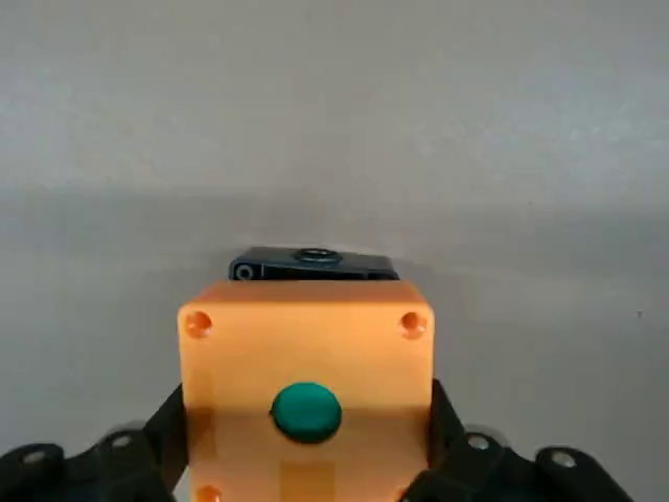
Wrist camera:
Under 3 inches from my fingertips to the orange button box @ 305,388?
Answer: yes
